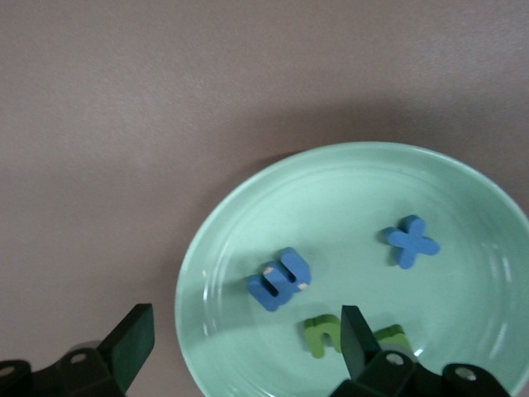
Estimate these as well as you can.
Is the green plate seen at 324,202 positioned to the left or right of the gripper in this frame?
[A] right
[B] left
[A]
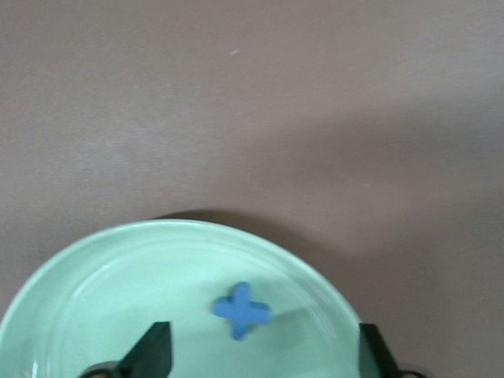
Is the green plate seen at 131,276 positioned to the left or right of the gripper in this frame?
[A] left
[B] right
[A]
